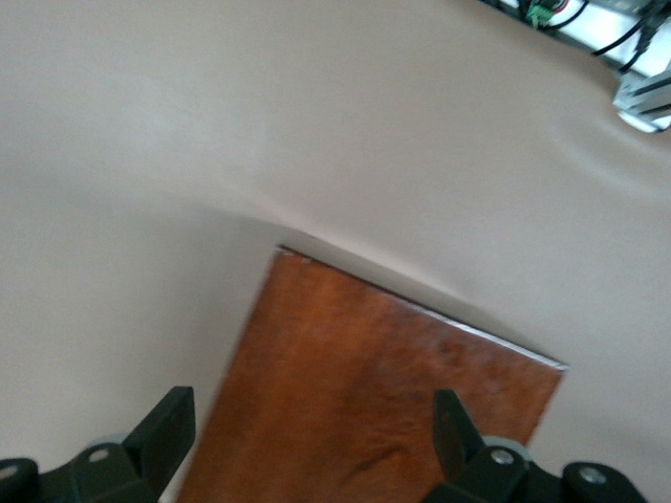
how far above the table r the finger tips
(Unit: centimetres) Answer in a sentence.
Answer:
To bring its tips level with the table, the hand must descend 37.0 centimetres.
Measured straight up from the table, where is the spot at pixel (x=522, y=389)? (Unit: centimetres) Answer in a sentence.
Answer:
The spot at pixel (x=522, y=389) is 21.1 centimetres above the table.
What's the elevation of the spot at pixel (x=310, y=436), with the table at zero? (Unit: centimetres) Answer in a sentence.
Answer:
The spot at pixel (x=310, y=436) is 21.3 centimetres above the table.
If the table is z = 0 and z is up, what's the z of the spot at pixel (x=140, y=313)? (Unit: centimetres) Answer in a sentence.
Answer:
Measured up from the table, the spot at pixel (x=140, y=313) is at 0.0 centimetres.
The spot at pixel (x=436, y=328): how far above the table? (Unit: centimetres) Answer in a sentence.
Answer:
Relative to the table, the height of the spot at pixel (x=436, y=328) is 21.2 centimetres.
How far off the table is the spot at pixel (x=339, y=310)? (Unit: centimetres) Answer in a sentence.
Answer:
The spot at pixel (x=339, y=310) is 21.3 centimetres above the table.
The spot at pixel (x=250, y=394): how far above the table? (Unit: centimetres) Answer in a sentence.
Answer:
Relative to the table, the height of the spot at pixel (x=250, y=394) is 21.3 centimetres.
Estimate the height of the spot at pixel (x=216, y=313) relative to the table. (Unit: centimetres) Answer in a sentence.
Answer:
Relative to the table, the height of the spot at pixel (x=216, y=313) is 0.0 centimetres.
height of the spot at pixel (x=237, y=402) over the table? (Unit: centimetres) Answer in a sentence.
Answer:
The spot at pixel (x=237, y=402) is 21.3 centimetres above the table.
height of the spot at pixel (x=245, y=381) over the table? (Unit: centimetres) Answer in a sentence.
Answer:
Measured up from the table, the spot at pixel (x=245, y=381) is at 21.3 centimetres.
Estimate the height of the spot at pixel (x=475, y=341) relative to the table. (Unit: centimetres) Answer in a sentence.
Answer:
The spot at pixel (x=475, y=341) is 21.2 centimetres above the table.
